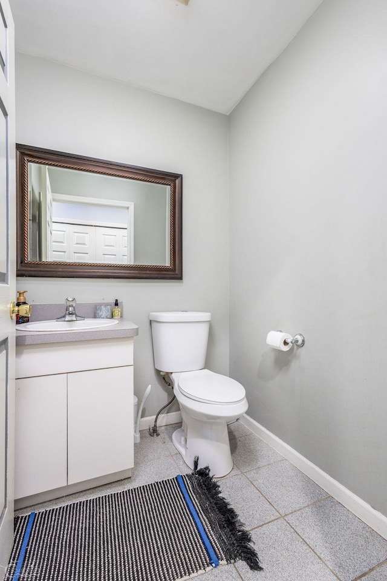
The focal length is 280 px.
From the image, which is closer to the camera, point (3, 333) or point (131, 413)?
point (3, 333)

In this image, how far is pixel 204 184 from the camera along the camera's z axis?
7.22 feet

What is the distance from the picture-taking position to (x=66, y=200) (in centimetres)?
178

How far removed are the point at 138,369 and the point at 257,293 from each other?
0.99 m

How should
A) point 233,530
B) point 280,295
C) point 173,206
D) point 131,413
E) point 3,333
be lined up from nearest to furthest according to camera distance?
point 3,333
point 233,530
point 131,413
point 280,295
point 173,206

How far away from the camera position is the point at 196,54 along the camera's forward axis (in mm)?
1728

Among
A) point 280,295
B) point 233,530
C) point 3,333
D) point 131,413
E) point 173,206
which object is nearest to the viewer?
point 3,333

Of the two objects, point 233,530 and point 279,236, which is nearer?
point 233,530

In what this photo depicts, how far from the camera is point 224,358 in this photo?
7.46 feet

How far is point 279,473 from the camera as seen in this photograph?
5.03ft

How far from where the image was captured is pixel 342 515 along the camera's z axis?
1.25 metres

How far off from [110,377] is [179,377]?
1.62ft

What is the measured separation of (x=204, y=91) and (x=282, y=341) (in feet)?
6.00

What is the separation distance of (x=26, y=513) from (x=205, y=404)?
0.92 meters

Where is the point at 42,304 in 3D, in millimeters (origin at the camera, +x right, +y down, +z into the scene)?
(-900, 81, 1678)

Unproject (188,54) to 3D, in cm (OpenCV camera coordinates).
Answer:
(-3, -145, 173)

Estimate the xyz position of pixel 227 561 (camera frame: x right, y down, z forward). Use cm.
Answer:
(13, 101, 105)

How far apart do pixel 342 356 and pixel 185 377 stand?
2.94ft

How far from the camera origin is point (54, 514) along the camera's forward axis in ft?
4.07

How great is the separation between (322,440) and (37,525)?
4.44 ft

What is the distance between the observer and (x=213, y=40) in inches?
64.5

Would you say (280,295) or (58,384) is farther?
(280,295)

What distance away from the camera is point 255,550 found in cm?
108
